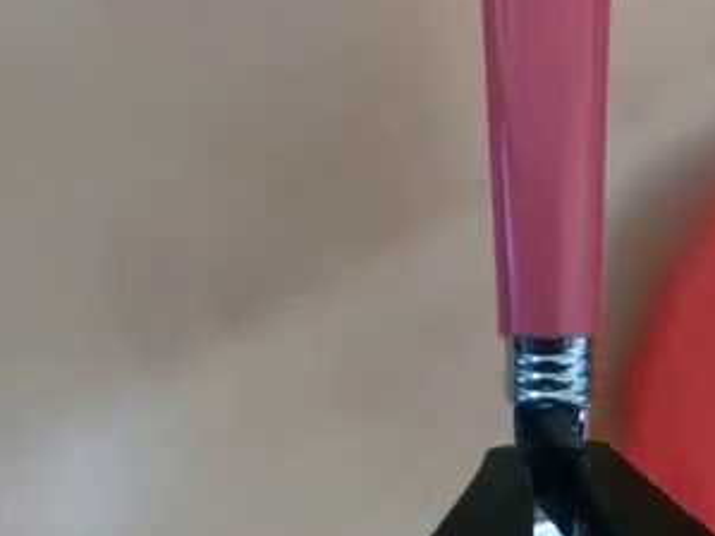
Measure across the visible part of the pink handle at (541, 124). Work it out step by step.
Actual size ≈ 1.4 cm
Edges: (491, 124), (603, 124)
Size in the image = 603 − 491 = 112 px
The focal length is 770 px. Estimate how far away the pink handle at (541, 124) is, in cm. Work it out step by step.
Depth = focal length × actual size ÷ size in the image = 770 × 1.4 ÷ 112 = 9.6 cm
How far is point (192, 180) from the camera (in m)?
0.159
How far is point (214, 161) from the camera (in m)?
0.160
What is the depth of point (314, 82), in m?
0.161
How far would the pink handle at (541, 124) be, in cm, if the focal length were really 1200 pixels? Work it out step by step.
Depth = focal length × actual size ÷ size in the image = 1200 × 1.4 ÷ 112 = 15.0 cm
